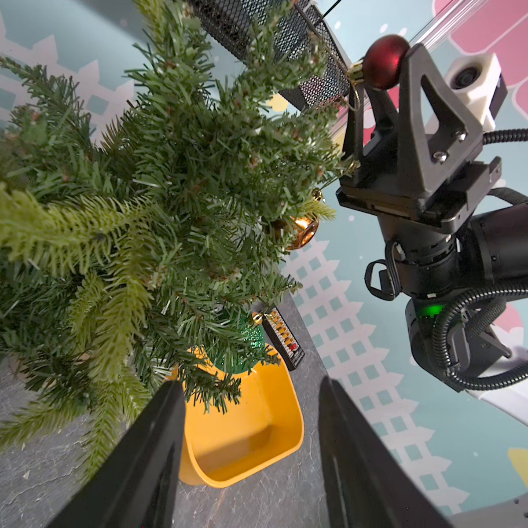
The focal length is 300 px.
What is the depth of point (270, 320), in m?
0.680
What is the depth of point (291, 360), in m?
0.664
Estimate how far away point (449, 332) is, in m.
0.255
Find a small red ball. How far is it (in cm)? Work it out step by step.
Location: (381, 61)
Endpoints: (365, 54), (399, 65)
Size in the image = √((399 − 365)² + (65 − 54)²) = 36 px
True size ≈ 2.1 cm
Distance from the camera = focal length × true size ÷ size in the image = 300 × 2.1 ÷ 36 = 17.5 cm
